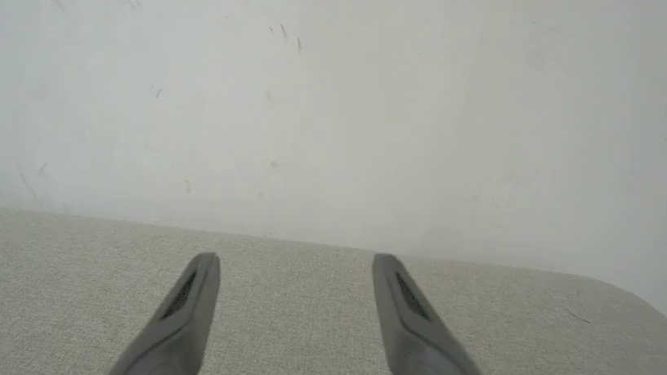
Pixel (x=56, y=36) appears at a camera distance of 476 mm.
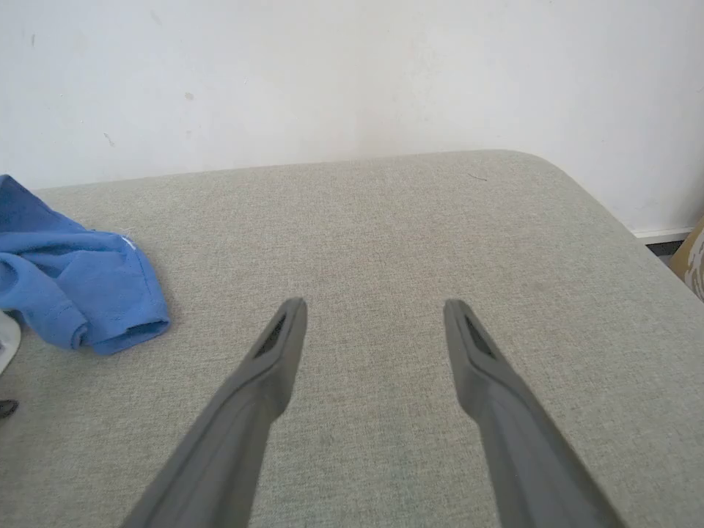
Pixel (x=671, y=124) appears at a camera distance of 545 mm.
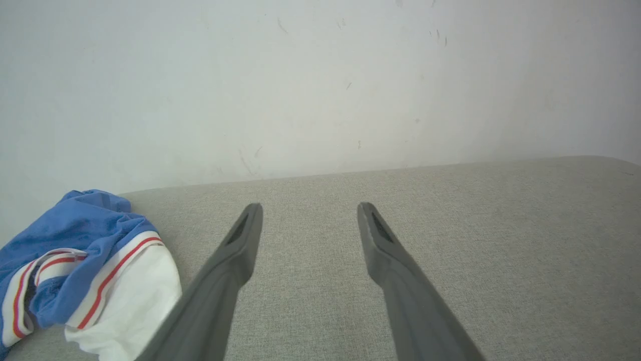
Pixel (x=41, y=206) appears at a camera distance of 585 mm.
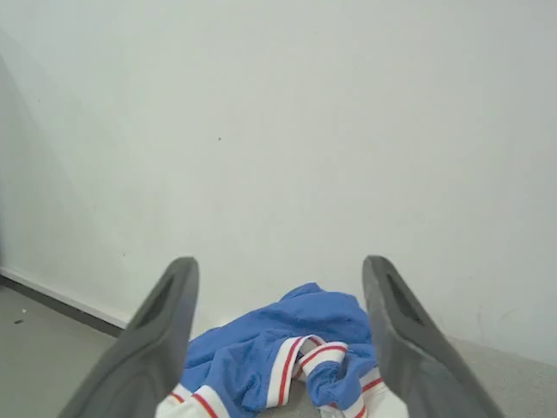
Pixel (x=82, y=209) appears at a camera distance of 1127 mm.
